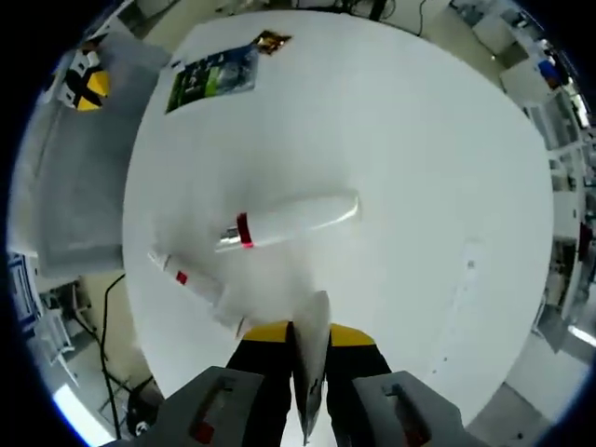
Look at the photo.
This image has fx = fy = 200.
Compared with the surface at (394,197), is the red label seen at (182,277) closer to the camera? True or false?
true
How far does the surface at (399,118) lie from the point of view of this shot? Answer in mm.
230 mm
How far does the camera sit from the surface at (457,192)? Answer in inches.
9.6 in
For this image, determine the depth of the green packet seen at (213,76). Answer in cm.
20.8 cm
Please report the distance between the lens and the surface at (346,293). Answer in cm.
24.3 cm
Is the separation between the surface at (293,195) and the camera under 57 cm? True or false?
true
